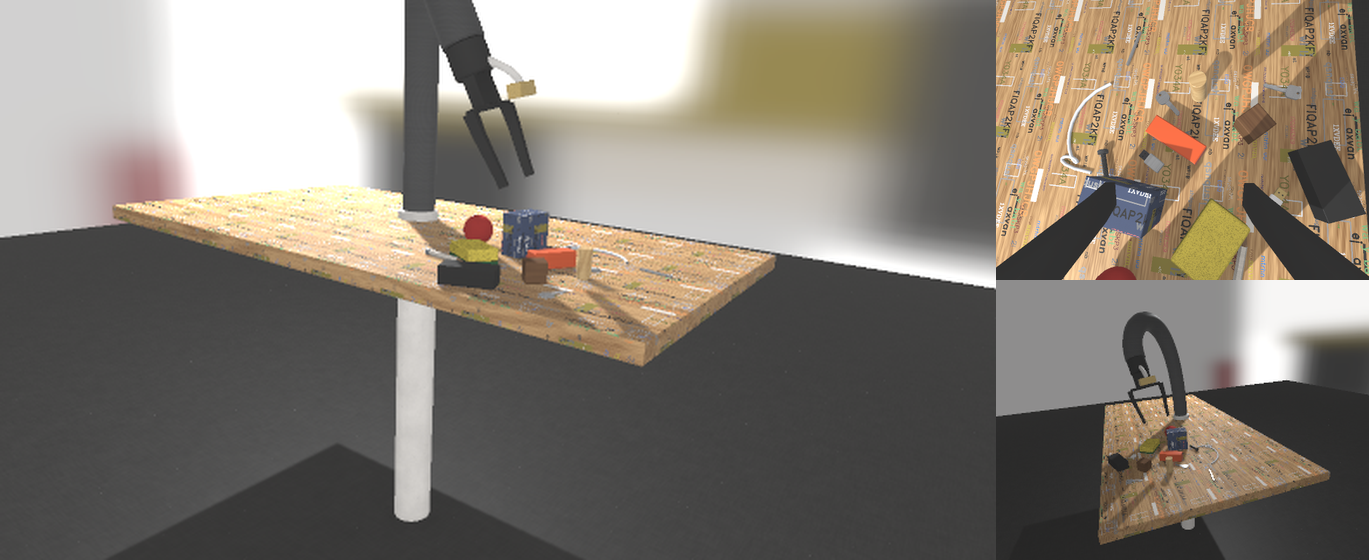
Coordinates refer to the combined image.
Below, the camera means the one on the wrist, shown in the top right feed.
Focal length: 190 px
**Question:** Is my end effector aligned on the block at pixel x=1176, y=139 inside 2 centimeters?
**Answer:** Yes

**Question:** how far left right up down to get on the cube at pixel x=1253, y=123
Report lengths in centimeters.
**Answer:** 9.1 centimeters to the right, 3.1 centimeters up

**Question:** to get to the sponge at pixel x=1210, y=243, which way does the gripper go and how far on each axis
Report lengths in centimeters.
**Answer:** 3.5 centimeters to the right, 10.3 centimeters down, 7.3 centimeters forward

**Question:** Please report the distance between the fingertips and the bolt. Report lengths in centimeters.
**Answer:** 18.6 centimeters

